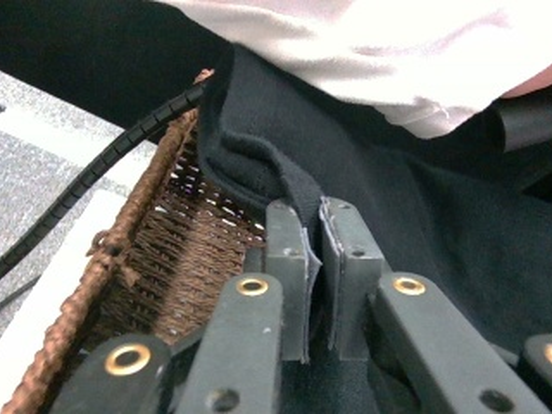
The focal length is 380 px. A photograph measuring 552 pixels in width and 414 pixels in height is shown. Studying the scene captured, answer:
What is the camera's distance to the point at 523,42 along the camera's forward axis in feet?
0.435

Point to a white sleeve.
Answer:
(392, 52)

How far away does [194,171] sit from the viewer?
323 mm

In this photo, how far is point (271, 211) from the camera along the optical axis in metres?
0.109

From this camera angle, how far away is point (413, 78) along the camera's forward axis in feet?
0.462

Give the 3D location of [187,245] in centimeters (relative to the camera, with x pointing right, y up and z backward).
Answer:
(-7.1, -3.1, -29.9)

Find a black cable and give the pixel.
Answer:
(83,185)

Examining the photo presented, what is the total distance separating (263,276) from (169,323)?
0.667 ft

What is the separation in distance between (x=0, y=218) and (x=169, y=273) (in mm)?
886

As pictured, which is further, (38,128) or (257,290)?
(38,128)

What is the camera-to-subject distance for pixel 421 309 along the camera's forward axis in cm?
6.5

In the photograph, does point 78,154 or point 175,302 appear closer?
point 175,302

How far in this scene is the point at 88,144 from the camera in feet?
3.827

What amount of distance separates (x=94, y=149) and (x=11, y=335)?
1.061 metres

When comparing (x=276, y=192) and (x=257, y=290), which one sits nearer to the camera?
(x=257, y=290)

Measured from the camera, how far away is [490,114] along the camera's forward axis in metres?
0.161

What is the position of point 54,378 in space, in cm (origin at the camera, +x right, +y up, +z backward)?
(-6.6, -5.1, -11.0)

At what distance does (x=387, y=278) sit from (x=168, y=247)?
0.239 m

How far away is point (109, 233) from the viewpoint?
5.64 inches
